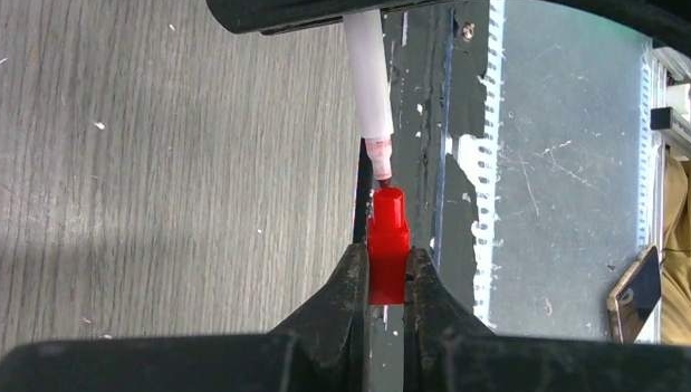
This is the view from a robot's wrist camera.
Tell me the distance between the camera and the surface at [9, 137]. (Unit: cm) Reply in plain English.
Maybe 16.6 centimetres.
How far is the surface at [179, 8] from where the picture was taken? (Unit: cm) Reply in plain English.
I'd say 20.2 centimetres.
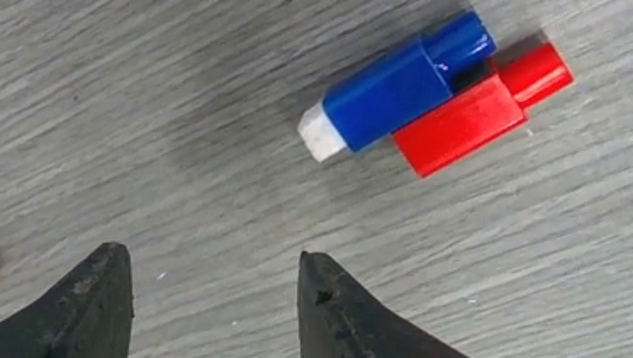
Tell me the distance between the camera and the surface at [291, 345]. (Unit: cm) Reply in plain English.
Maybe 18.7 centimetres.
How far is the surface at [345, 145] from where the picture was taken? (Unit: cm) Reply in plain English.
I'd say 14.8 centimetres.
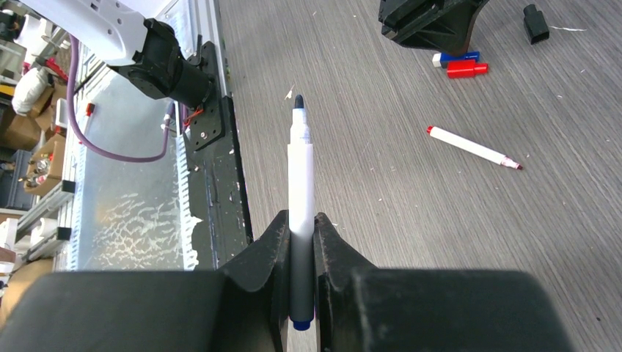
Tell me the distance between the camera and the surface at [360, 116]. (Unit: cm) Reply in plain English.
Maybe 35.8 centimetres.
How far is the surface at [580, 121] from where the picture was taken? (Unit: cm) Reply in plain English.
I'd say 24.4 centimetres.
